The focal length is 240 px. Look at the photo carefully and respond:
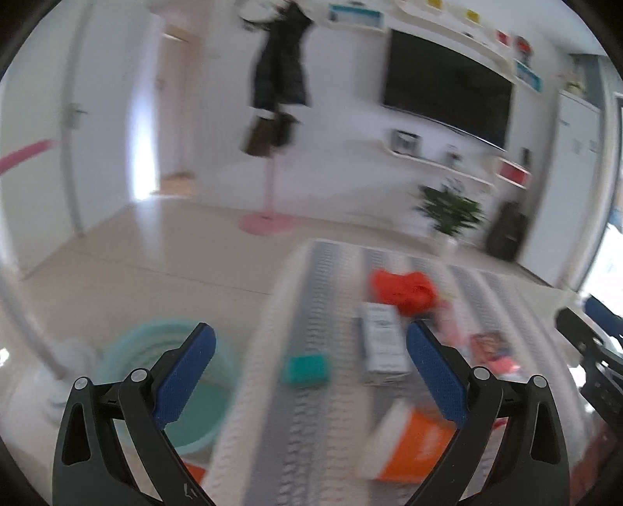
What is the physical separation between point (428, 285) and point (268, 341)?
0.307 metres

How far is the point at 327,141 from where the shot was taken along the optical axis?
1.517 meters

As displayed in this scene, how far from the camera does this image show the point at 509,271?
150.9 cm

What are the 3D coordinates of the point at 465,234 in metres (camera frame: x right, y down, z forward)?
(1.316, -0.200, 1.742)

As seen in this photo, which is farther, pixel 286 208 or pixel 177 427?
pixel 286 208

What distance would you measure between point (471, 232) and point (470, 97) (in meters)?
1.116

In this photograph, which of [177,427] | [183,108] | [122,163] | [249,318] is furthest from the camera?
[183,108]

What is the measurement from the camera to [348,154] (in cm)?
155.0

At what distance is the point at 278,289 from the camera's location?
0.471 metres

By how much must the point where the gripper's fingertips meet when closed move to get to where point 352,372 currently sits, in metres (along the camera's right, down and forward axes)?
(0.056, 0.120, 0.165)

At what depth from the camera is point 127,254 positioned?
1108 mm

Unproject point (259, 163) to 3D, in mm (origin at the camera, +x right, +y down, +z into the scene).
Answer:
(-377, -683, 1620)

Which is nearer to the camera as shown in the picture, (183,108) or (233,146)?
(233,146)

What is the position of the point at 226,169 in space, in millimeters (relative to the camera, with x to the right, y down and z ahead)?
(-652, -675, 1656)

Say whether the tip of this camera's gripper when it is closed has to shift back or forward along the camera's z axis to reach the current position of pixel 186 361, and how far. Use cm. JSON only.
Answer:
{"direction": "back", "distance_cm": 5.3}

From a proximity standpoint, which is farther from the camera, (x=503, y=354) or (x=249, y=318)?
(x=249, y=318)

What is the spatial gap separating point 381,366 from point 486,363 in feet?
0.699

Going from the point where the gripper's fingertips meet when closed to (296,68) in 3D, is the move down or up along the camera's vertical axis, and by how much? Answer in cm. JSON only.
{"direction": "up", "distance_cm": 101.8}

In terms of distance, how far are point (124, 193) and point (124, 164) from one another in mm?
267

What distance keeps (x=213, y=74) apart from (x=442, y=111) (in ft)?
5.434

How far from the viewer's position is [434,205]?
142.6 centimetres

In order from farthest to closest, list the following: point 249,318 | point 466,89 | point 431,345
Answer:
point 466,89 > point 249,318 > point 431,345

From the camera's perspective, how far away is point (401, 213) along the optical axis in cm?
172.5

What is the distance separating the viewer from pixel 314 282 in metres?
0.460

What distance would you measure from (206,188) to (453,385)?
1.991m

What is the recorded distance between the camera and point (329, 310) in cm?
39.7

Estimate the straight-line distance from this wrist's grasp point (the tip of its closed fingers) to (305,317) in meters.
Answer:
0.253
